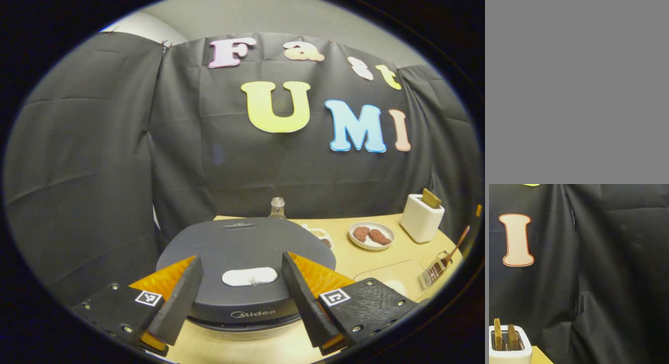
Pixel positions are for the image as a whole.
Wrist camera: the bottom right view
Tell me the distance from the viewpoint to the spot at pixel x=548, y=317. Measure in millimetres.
Roughly 1017 mm.
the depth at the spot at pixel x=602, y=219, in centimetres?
Roughly 98 cm.
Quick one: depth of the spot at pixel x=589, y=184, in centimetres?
Roughly 104 cm.
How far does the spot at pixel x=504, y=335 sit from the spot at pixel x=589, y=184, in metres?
Roughly 1.03 m.
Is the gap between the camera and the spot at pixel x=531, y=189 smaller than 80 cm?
No.
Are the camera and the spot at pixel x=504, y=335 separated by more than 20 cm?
Yes.
